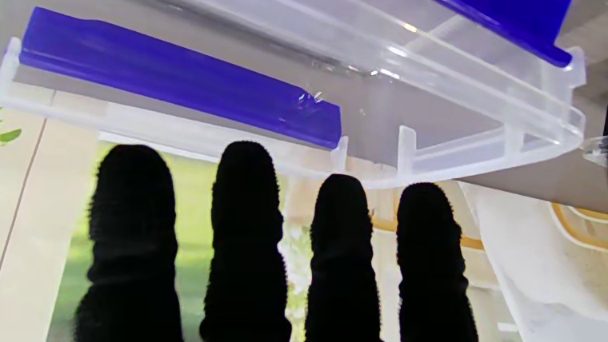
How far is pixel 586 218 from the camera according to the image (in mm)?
503

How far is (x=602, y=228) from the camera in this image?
506mm

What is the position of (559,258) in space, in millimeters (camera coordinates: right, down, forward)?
(277, 95, 468)

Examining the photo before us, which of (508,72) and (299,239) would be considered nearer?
(508,72)

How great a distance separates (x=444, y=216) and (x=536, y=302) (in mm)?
392

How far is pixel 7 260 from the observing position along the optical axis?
32.8 cm

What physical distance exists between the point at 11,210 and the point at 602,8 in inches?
15.44

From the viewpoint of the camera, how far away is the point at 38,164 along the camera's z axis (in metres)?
0.351

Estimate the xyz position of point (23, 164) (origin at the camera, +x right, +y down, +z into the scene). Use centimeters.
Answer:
(-22.2, -0.5, 34.8)

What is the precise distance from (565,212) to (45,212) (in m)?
0.525

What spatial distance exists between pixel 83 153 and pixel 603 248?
1.814ft

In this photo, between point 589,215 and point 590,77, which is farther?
point 589,215

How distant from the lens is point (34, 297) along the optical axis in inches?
12.82

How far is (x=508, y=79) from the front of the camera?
0.123 m

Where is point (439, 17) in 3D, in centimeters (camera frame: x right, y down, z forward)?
(3.6, -4.0, 11.5)

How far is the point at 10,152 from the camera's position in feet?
1.140

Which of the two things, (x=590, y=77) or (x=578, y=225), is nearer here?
(x=590, y=77)

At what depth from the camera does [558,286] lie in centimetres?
45.4

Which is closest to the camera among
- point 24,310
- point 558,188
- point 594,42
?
point 594,42

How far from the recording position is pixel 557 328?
0.434 meters

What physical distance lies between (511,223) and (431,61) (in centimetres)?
40.7

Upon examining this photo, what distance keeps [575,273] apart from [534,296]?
67 millimetres

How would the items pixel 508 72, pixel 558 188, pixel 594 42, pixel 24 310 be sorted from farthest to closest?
pixel 558 188, pixel 24 310, pixel 594 42, pixel 508 72
